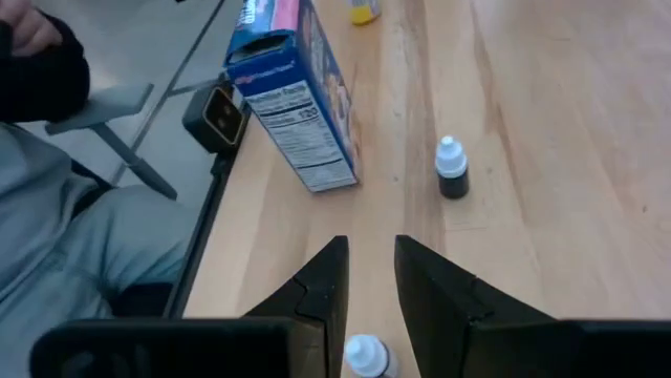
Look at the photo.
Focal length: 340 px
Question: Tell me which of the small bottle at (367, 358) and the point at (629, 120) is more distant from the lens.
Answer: The point at (629, 120).

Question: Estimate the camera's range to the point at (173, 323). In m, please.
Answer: 0.035 m.

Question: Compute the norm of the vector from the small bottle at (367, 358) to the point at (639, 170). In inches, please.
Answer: 7.3 in.

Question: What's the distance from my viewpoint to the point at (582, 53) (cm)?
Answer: 25.3 cm.

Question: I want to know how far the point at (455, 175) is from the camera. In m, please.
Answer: 0.202 m.

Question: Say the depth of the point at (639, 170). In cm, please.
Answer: 19.3 cm.

